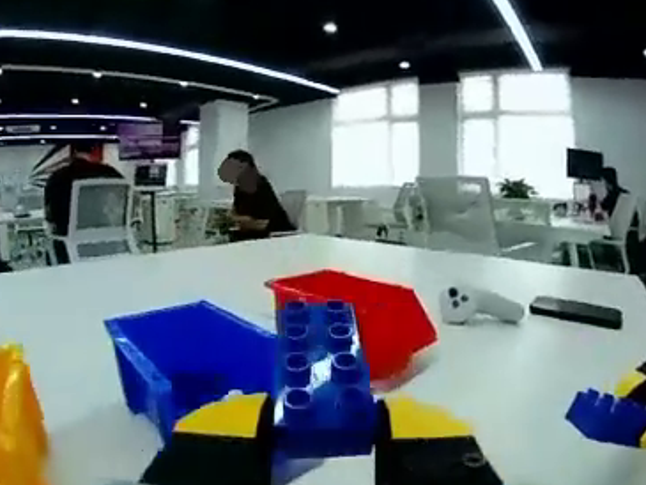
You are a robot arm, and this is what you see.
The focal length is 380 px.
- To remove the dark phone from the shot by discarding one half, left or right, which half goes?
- Right
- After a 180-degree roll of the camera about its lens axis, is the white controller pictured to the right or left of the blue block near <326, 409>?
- Left
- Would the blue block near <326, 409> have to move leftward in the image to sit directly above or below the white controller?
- No
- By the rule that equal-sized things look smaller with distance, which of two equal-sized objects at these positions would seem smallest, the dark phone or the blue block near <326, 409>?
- The dark phone
